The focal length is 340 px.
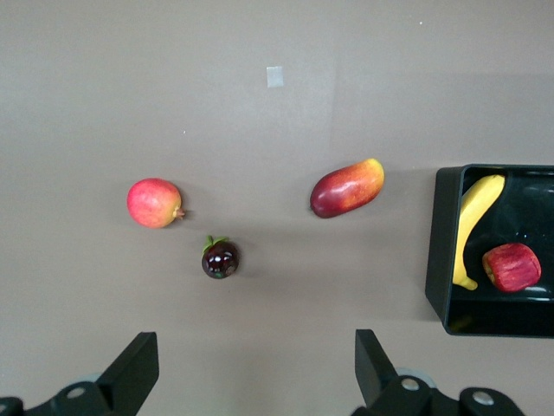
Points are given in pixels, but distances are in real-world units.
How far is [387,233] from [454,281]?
0.412 ft

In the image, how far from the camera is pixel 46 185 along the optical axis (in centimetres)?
56.0

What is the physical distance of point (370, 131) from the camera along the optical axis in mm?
524

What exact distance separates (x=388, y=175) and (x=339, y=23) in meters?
0.241

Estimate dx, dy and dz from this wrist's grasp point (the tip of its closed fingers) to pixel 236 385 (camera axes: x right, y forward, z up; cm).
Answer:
(-6.9, 45.0, -25.7)

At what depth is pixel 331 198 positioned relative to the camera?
0.489 meters

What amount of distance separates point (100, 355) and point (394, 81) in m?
0.695

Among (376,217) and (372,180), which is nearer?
(372,180)

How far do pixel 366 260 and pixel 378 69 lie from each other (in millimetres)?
303

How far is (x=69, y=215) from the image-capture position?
1.864ft

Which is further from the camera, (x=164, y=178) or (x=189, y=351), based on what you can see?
(x=189, y=351)

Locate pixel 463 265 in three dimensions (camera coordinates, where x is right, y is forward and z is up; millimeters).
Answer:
(289, 525, -85)

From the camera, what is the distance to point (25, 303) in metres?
0.601

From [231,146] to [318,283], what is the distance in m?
0.270

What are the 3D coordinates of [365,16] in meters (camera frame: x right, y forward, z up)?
(0.128, 0.495, 0.291)

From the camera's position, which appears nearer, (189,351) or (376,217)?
(376,217)

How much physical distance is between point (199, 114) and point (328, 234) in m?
0.283

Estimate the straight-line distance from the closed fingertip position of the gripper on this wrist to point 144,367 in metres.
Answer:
0.053

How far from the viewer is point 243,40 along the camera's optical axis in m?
0.507

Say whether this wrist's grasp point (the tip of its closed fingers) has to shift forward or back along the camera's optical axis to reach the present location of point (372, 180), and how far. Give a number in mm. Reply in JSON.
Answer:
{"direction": "forward", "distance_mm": 329}

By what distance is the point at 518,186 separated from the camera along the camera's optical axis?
0.533 meters

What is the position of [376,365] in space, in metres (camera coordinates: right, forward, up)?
(0.034, 0.118, -0.054)

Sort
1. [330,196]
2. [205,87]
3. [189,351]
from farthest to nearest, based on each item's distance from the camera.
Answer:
[189,351], [205,87], [330,196]

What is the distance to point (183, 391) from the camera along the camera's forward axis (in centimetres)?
62.1

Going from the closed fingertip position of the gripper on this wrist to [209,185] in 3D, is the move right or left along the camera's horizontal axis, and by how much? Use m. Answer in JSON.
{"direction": "left", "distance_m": 0.105}

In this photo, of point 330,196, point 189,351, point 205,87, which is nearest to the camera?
point 330,196

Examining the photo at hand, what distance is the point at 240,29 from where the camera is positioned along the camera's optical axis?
1.655 feet
